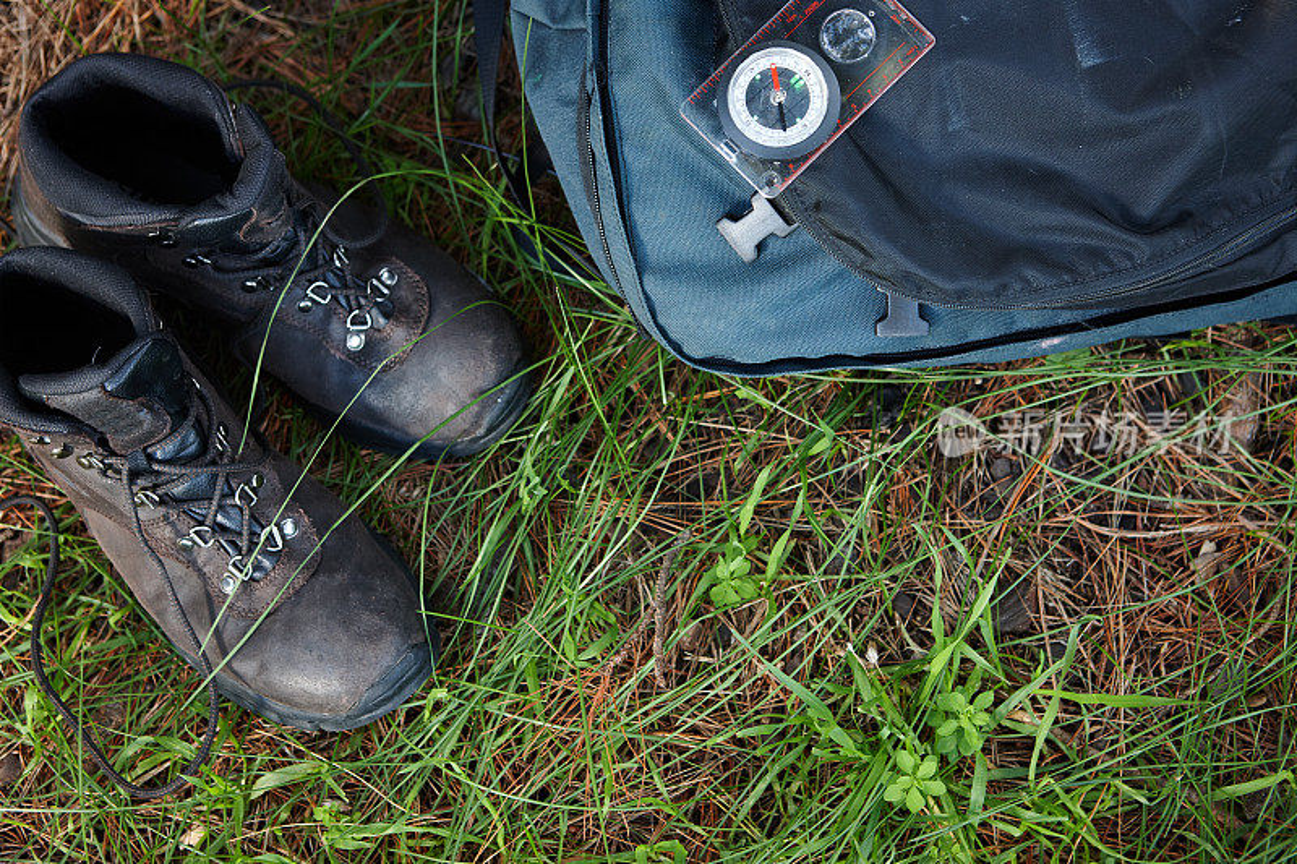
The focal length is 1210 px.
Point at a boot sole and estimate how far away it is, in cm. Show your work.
Location: (326, 417)
Endpoints: (15, 227), (487, 446)
Size in the image = √((487 − 15)² + (446 − 227)²) = 520 px
Real size ≈ 27.3 cm
Distance from the camera = focal length × real size / size in the image = 1210 × 27.3 / 520 = 63.5 cm
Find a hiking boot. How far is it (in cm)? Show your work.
Location: (269, 253)
Endpoints: (31, 98), (513, 419)
Size in the image = √((513 − 31)² + (419 − 98)²) = 579 px
Real size ≈ 29.3 cm
Distance from the camera = focal length × real size / size in the image = 1210 × 29.3 / 579 = 61.2 cm
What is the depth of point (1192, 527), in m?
0.635
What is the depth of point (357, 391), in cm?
62.6
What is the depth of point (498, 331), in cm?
63.1
